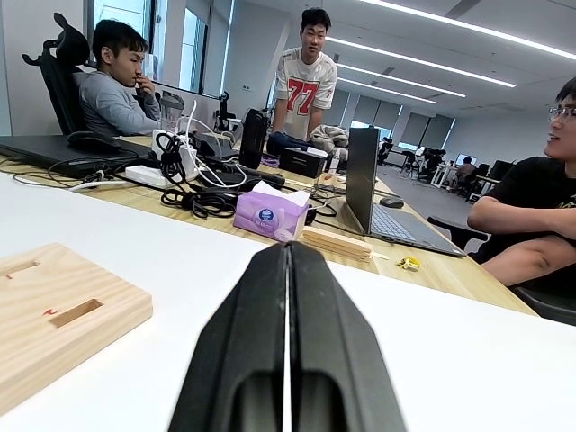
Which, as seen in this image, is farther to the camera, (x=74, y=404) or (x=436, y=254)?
(x=436, y=254)

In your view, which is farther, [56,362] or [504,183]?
[504,183]

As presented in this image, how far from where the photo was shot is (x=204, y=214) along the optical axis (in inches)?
20.95

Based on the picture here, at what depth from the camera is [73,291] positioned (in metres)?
0.233

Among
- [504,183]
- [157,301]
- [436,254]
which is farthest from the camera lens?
[504,183]

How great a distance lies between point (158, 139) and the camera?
621 millimetres

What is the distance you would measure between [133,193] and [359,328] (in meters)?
0.601

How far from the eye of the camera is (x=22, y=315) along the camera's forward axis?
7.83 inches

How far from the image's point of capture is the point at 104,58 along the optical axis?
115.7cm

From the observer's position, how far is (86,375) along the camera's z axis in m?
0.199

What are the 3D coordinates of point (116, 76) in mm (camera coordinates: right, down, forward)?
(-749, -681, 1197)

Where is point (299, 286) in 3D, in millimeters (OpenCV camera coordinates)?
(3, 14, 70)

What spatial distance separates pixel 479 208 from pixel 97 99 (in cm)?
145.7

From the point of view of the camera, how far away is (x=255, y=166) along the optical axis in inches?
42.44

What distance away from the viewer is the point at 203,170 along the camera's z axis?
0.781 m

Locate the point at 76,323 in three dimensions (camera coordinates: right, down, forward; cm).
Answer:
(-15.9, 6.9, 20.6)

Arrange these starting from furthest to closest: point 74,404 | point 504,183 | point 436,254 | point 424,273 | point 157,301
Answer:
point 504,183 > point 436,254 > point 424,273 > point 157,301 > point 74,404

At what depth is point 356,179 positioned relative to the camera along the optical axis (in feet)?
2.571

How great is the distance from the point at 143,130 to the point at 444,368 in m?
1.285

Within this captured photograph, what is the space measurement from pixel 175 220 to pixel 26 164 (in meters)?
0.372

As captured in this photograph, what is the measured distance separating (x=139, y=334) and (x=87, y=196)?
33.5 cm

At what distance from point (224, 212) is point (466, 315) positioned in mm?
458

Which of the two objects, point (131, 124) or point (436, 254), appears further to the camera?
point (131, 124)
